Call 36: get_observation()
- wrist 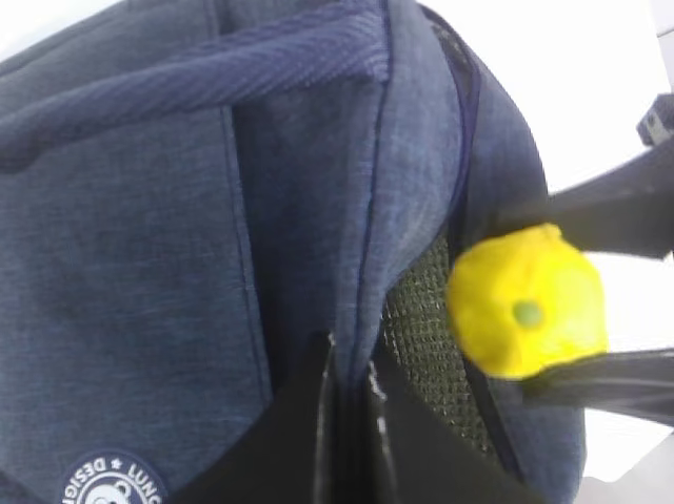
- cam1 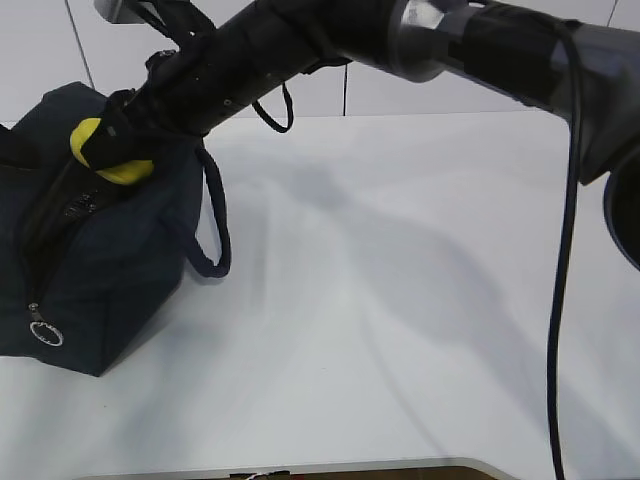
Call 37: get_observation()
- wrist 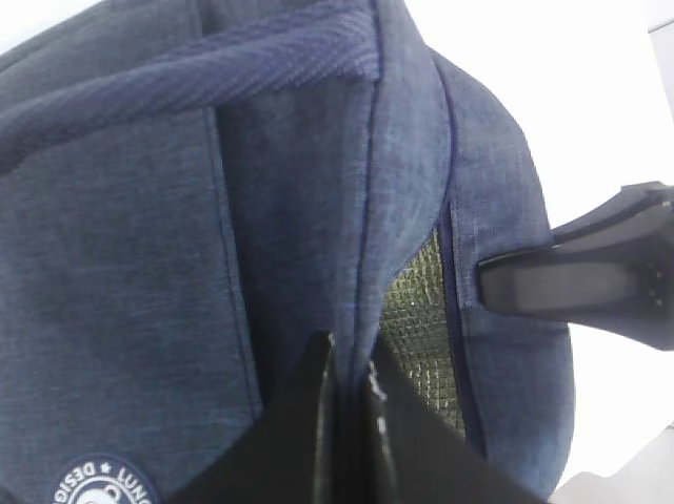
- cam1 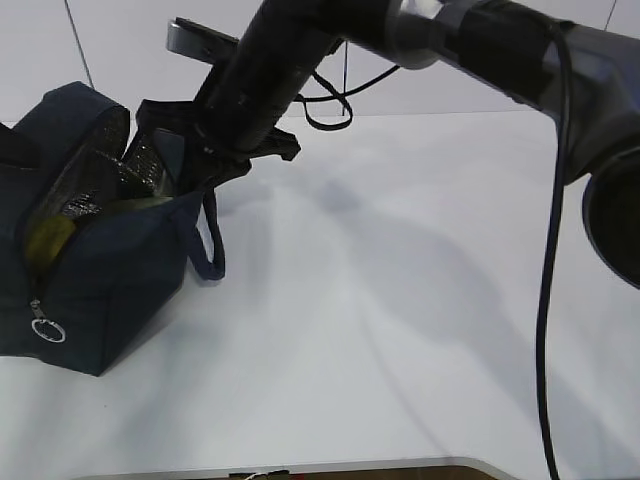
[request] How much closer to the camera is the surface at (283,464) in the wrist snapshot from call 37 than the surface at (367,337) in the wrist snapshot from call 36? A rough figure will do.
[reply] 31 mm.
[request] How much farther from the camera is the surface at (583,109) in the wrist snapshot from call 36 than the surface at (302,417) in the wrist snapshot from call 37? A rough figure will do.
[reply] 325 mm.
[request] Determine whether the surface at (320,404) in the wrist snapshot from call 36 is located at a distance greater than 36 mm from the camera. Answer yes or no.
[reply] Yes.
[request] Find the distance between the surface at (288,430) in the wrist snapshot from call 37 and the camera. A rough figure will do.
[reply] 78 mm.
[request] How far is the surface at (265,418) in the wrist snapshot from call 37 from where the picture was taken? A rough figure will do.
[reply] 82 mm.
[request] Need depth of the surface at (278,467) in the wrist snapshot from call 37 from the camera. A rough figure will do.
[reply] 68 mm.
